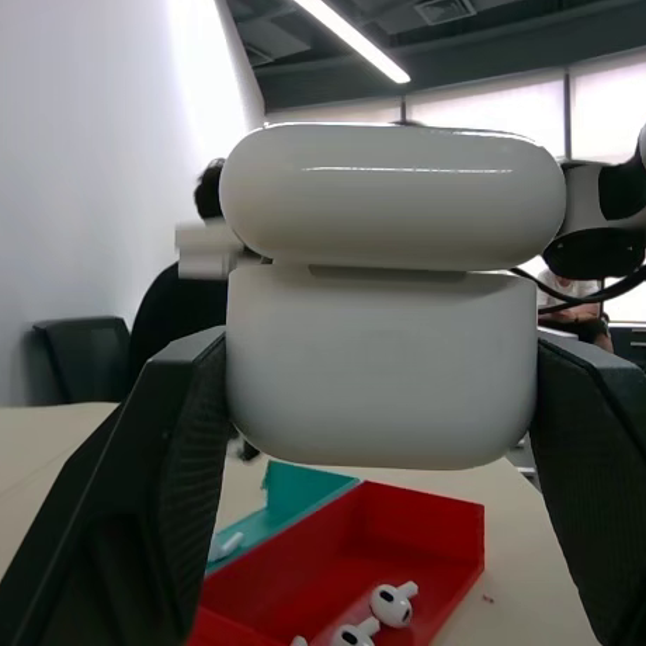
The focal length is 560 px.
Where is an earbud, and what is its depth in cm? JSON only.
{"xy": [389, 603], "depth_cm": 25.3}
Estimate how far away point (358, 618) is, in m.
0.261
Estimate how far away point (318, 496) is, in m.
0.371
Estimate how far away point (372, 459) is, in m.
0.087
